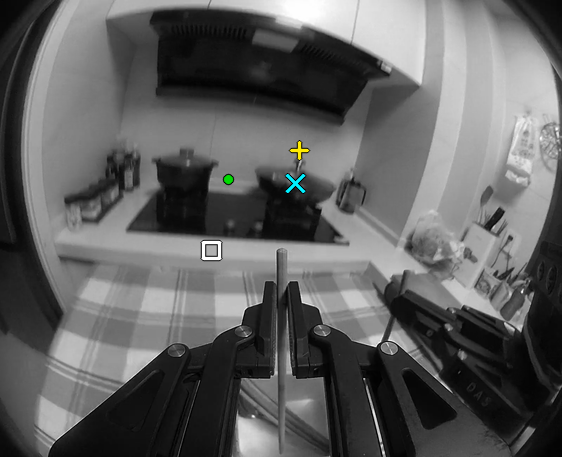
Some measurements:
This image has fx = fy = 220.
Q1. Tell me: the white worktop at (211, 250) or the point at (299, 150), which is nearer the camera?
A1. white worktop at (211, 250)

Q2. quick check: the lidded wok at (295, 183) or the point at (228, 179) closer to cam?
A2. lidded wok at (295, 183)

